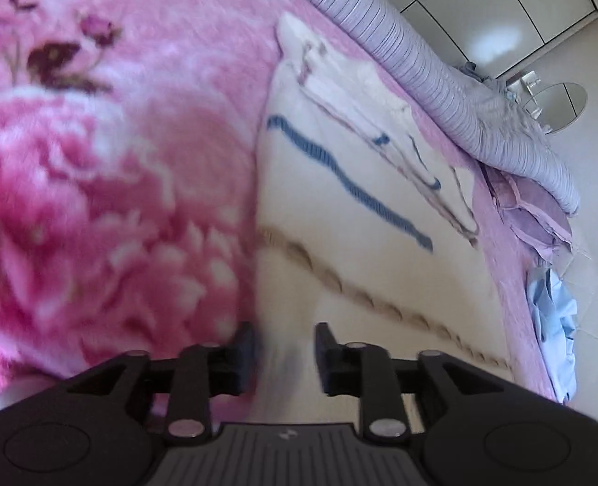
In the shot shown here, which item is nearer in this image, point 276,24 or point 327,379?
point 327,379

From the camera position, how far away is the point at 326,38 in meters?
0.585

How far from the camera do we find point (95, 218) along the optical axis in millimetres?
139

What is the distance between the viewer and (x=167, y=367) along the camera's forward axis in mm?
88

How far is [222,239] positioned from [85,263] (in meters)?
0.080

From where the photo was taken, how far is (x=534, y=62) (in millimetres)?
1820

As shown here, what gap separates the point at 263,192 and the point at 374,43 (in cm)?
69.1

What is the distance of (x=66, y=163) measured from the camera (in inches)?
5.34

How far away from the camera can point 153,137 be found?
0.186 metres

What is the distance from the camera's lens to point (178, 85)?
0.226 meters

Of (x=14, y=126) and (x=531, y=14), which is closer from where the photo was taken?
(x=14, y=126)

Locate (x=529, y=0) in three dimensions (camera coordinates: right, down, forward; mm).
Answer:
(1603, -1660, 1493)

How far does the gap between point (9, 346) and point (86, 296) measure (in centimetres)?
4.2

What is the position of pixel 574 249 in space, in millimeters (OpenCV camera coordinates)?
(1123, 23, 1063)

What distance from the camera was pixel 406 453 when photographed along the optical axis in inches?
2.08

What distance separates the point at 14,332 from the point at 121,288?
53 millimetres

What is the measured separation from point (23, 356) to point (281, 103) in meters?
0.292

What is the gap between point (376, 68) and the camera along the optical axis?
2.334 feet

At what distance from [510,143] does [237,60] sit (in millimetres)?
963

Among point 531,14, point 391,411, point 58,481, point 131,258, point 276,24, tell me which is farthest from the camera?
point 531,14

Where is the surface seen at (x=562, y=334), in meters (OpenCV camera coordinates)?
(0.725, 0.247, 0.710)

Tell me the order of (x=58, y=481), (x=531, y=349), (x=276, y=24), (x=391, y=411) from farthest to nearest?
(x=531, y=349), (x=276, y=24), (x=391, y=411), (x=58, y=481)
